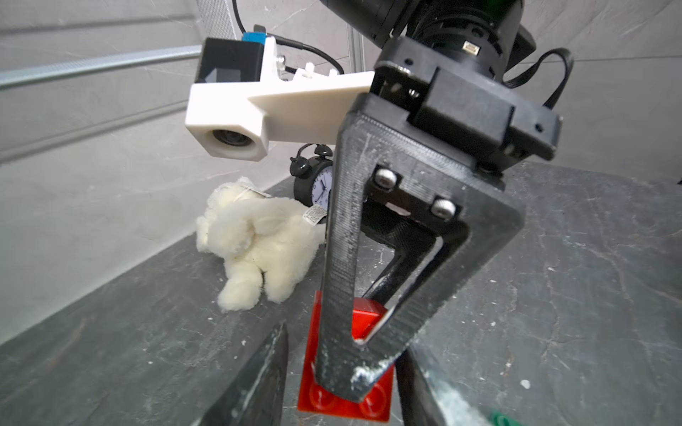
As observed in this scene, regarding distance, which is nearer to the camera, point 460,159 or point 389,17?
point 460,159

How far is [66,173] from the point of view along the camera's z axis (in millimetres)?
374

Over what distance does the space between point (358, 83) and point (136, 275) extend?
1.682 ft

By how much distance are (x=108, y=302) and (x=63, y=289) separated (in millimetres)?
104

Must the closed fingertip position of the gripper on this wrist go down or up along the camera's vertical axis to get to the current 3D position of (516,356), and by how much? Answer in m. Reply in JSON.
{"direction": "down", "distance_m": 0.096}

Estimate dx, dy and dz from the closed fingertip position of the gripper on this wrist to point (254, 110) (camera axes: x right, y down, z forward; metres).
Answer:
(-0.040, -0.091, 0.016)

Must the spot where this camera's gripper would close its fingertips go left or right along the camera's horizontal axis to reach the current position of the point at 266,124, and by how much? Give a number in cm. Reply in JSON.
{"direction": "left", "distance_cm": 3.8}

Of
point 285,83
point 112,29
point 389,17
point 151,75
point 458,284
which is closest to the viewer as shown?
point 458,284

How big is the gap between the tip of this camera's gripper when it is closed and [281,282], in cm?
24.8

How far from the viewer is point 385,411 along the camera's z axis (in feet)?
0.265

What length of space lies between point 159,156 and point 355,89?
500mm

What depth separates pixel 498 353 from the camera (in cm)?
24.6

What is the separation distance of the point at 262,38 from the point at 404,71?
82mm

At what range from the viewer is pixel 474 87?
80 millimetres

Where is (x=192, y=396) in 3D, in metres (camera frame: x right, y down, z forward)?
(-0.157, 0.193, 0.254)

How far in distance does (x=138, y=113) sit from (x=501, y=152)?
1.800ft

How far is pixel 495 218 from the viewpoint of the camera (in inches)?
3.07

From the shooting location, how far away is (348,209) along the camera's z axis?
0.080 meters

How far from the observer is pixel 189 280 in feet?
1.280

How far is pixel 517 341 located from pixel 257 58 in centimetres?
33.4

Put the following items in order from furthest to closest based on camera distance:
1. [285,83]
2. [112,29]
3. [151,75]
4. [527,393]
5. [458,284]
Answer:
1. [151,75]
2. [112,29]
3. [527,393]
4. [285,83]
5. [458,284]

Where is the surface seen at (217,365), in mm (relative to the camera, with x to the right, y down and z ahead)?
(-142, 176, 276)

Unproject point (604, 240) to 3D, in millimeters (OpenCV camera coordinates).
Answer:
(374, 50, 338)

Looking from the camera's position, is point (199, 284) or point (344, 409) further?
point (199, 284)

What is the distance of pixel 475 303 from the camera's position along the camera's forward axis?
0.292 metres

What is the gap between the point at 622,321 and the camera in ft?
0.830

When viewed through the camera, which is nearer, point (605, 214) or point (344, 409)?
point (344, 409)
